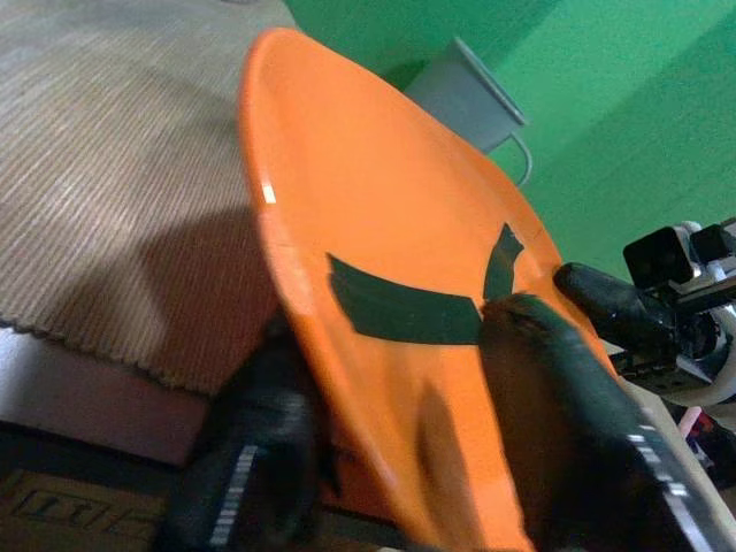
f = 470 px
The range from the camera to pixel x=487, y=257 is 0.21 m.
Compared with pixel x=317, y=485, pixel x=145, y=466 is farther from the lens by 0.03 m.
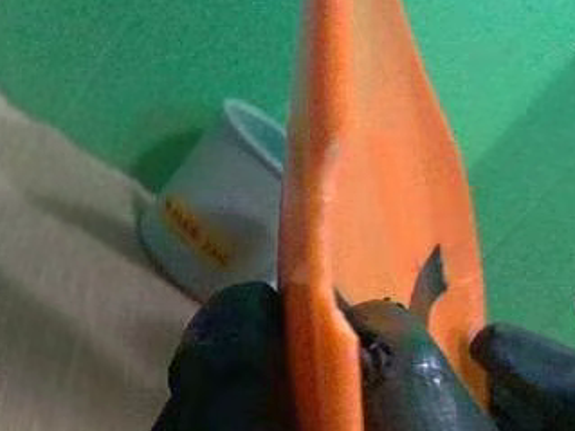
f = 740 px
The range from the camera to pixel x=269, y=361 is 0.07 m.
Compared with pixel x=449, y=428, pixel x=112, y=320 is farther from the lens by 0.24 m.
